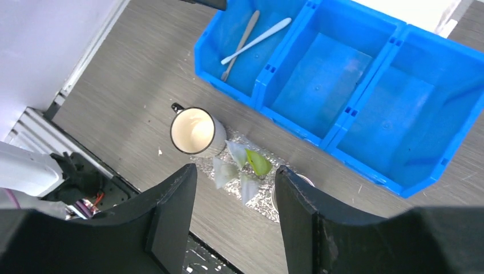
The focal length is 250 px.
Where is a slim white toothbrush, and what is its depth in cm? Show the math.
Location: (281, 25)
Opposite edges: (222, 64), (290, 18)
Size in pixels = √((290 − 222)² + (64 − 18)²) = 82 px
Actual size ≈ 18.0 cm
Distance from the camera = focal length × actual size ÷ size in pixels = 250 × 18.0 ÷ 82 = 54.9 cm
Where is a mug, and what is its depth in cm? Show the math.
Location: (197, 131)
Opposite edges: (192, 155), (201, 108)
Size in pixels = √((201 − 192)² + (155 − 108)²) = 48 px
Actual size ≈ 8.8 cm
Distance from the camera = focal length × actual size ÷ size in pixels = 250 × 8.8 ÷ 48 = 45.8 cm
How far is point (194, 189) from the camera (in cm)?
14.0
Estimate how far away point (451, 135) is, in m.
0.365
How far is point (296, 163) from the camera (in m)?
0.504
